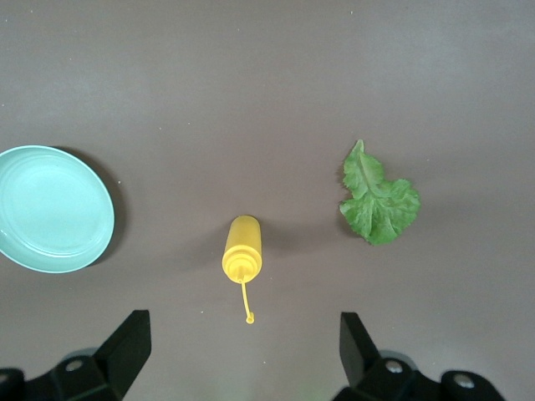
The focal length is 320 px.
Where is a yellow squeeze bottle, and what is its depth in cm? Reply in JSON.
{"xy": [242, 249], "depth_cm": 38.3}
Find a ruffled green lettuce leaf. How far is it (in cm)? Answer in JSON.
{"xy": [380, 200], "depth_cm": 50.9}
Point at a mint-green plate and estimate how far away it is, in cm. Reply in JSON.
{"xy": [50, 209], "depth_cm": 49.7}
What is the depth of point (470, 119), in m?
0.491
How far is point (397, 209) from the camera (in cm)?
51.5
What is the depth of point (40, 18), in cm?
43.6
